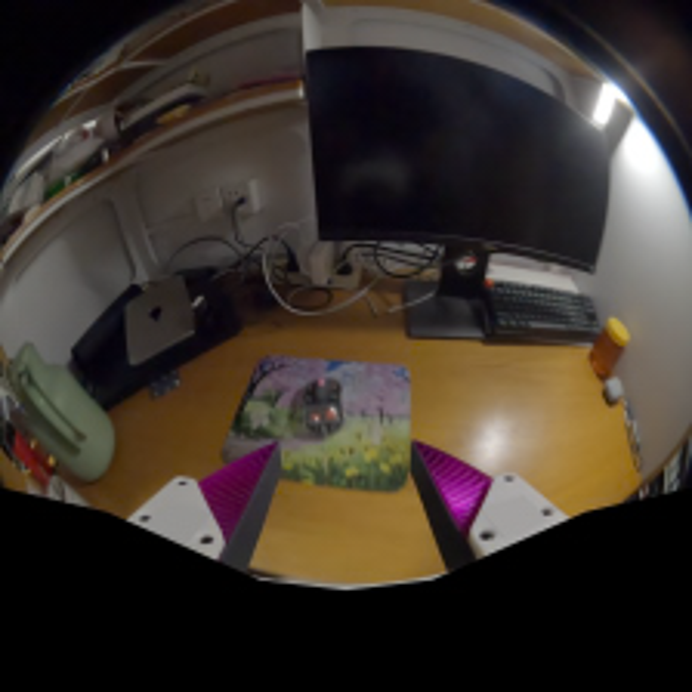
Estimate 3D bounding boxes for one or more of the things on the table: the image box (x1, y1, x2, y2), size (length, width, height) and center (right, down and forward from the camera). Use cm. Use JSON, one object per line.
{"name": "colorful mouse pad", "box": [222, 355, 411, 491], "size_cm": [26.4, 20.7, 3.4], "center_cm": [-3.8, 9.3, 38.1]}

